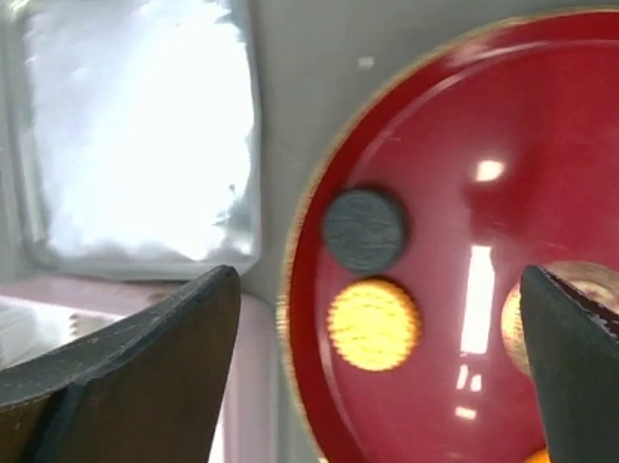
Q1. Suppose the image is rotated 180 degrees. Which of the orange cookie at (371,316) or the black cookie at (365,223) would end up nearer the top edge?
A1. The orange cookie.

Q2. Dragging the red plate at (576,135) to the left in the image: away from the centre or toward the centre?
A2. Toward the centre.

